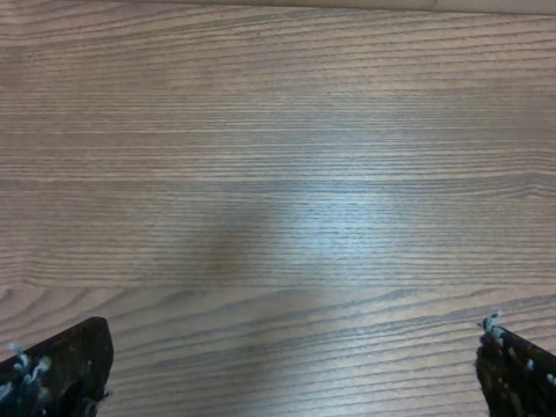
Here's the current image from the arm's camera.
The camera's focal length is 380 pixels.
How far does the camera sit from the surface at (352, 68) in millimetres? Leave out the unit. 338
Camera distance of the surface at (344, 90) in millimetres? Leave out the unit. 336
For this image, determine the depth of the surface at (285, 218). [millimetres] Leave out the unit. 324
